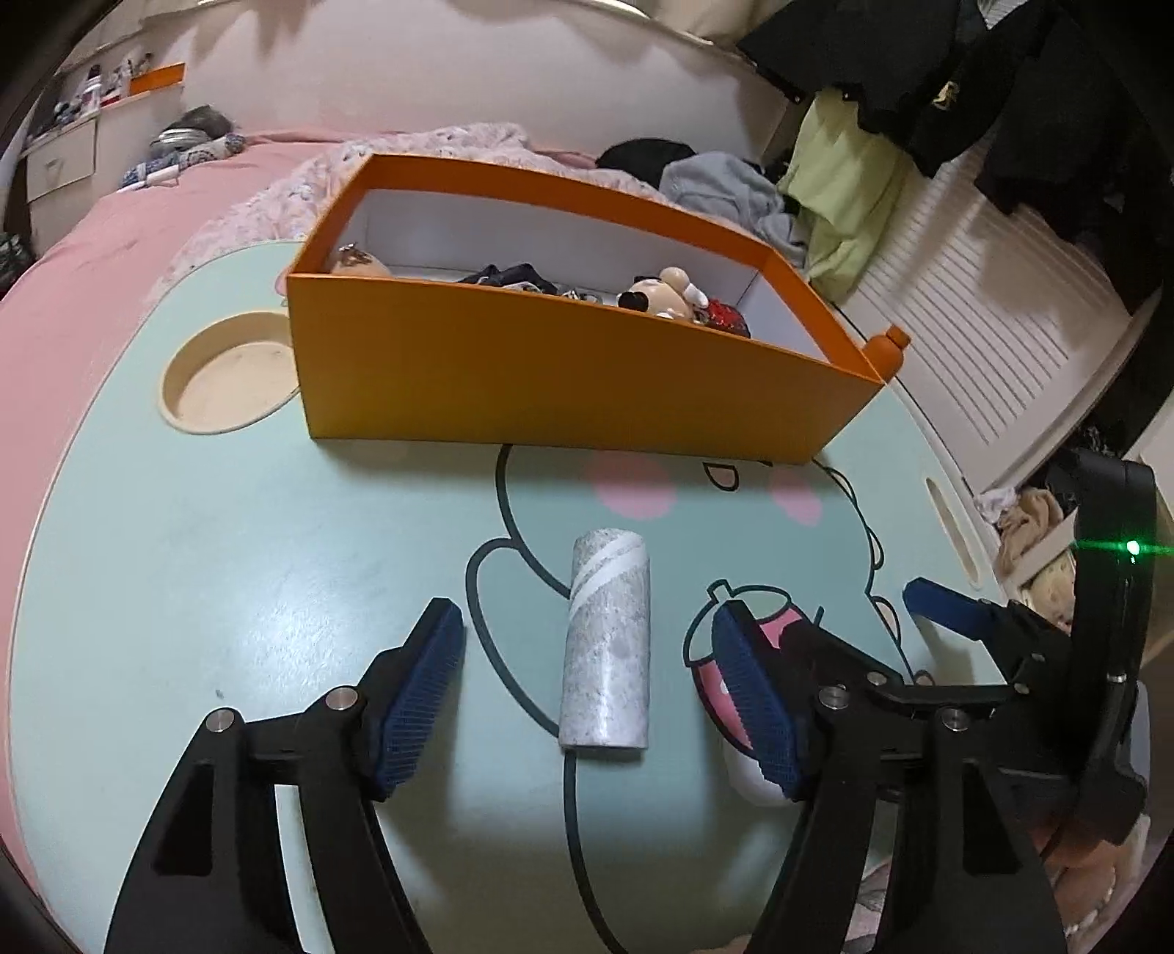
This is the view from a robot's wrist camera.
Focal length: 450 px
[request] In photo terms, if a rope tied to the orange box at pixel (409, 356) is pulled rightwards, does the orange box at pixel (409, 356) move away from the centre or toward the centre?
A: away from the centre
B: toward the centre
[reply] B
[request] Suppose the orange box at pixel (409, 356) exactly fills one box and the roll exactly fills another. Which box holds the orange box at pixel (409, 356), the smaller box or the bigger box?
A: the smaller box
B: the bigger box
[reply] B
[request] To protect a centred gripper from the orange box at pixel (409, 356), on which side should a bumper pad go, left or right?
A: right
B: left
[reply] B
